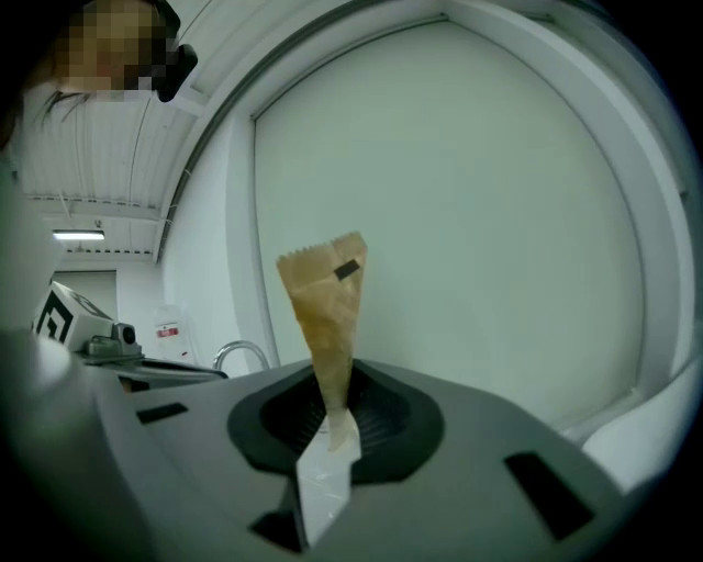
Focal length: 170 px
Which is nearer to the camera, would you say: the point at (235, 223) or the point at (472, 267)? That would be the point at (472, 267).
Nearer to camera: the point at (258, 200), or the point at (387, 133)? The point at (387, 133), I think.
distance the point at (235, 223) and the point at (424, 355) Estimated: 90.2cm.
Can you see whether the point at (258, 281) or the point at (385, 348) is farther from the camera? It's the point at (258, 281).
Distance of the point at (424, 355) from the lens? Its depth is about 41.1cm.
Let me check the distance from the point at (472, 267) to the point at (387, 133). I'd say 50.7cm.
What distance is there between the point at (258, 281) and the point at (385, 348)? My estimate is 60.4cm.
